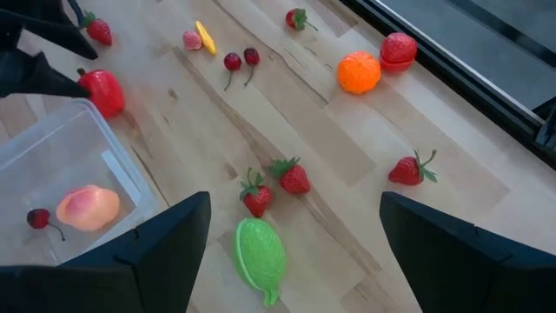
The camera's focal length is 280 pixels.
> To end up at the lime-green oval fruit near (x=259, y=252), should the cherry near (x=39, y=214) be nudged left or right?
right
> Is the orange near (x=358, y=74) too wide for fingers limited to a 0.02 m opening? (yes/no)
yes
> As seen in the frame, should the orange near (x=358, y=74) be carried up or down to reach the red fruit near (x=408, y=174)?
down
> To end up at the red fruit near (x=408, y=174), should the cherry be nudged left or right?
right
